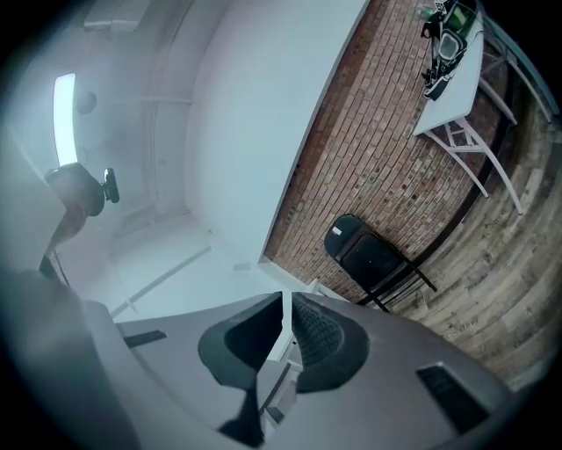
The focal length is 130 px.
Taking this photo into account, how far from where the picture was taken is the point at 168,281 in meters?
1.176

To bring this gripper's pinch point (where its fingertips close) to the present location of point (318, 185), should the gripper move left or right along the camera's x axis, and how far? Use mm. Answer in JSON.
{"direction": "right", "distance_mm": 294}

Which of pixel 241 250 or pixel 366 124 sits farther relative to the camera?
pixel 241 250

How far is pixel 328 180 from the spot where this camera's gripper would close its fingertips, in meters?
1.043

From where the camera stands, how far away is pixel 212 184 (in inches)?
56.90

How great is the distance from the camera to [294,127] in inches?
31.30

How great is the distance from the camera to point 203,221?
6.292 feet

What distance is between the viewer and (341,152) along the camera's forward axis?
851 mm

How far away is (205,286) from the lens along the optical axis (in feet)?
4.319

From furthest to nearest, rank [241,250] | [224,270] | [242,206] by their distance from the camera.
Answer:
1. [241,250]
2. [224,270]
3. [242,206]

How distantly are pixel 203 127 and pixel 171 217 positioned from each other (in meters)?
1.506

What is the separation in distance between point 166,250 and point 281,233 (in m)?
1.555

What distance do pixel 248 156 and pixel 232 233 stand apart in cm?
97.5

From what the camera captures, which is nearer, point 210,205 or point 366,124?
point 366,124

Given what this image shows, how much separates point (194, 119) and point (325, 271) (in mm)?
2349

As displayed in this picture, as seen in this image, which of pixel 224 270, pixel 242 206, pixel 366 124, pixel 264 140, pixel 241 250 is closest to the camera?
pixel 366 124

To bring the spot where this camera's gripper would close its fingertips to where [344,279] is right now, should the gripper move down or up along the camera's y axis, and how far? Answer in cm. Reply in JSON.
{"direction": "down", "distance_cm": 50.0}

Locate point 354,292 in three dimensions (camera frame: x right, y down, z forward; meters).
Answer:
(0.794, 0.716, 1.301)

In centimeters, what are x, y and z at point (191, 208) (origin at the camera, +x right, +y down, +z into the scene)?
(-153.4, -32.9, 195.7)

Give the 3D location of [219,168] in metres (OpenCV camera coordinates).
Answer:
(-0.685, -0.649, 1.281)

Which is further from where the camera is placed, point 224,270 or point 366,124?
point 224,270

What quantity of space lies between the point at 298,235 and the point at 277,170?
66.7 centimetres

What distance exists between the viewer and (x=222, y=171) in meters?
1.282

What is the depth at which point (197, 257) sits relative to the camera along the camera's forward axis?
5.047 ft

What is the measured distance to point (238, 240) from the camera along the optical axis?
1640 mm

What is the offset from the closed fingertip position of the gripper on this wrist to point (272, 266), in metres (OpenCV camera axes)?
(-0.134, 0.452, 1.592)

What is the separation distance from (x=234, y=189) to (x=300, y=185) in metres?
0.679
